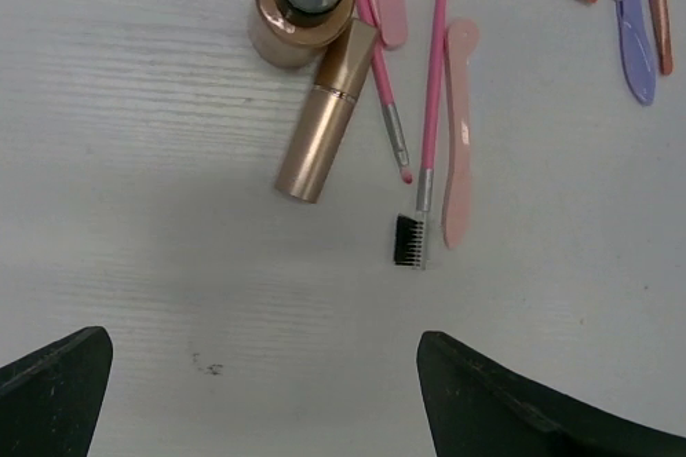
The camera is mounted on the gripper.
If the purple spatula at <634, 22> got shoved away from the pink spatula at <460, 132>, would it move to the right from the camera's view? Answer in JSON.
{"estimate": "yes"}
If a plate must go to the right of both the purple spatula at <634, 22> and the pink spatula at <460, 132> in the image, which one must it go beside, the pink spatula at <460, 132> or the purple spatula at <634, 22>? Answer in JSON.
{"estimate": "the purple spatula"}
